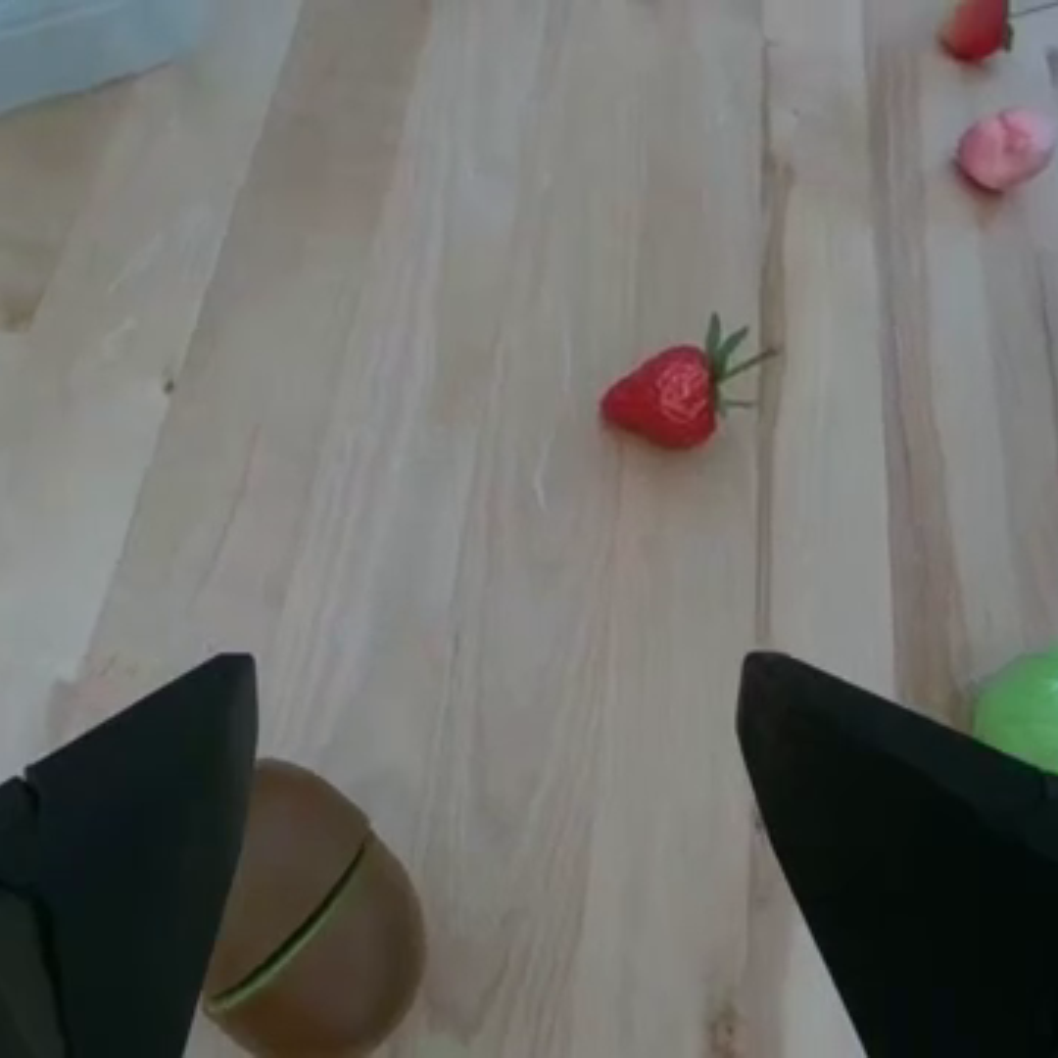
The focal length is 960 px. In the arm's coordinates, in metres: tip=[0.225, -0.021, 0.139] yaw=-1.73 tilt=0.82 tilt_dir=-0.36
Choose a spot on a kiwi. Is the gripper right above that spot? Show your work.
Kiwi: pixel (312, 941)
Going straight down, the gripper lands at: (366, 840)
Gap right in the image ≈ -0.011 m
Gap up in the image ≈ -0.021 m
Image right, in the arm's axes = (cos(yaw), sin(yaw)) = (cos(-1.73), sin(-1.73)) = (-0.159, -0.987)
Image up, in the arm's axes = (-sin(yaw), cos(yaw)) = (0.987, -0.159)
Move = gap right × image right + gap up × image up = -0.011 × (-0.159, -0.987) + (-0.021) × (0.987, -0.159) = (-0.019, 0.014) m
Goal = tip + move = (0.225, -0.021) + (-0.019, 0.014) = (0.206, -0.007) m
Length of the move = √((-0.019)² + 0.014²) = 0.024 m
Lined up (within 0.02 m)? 0.024 ≥ 0.02, so no
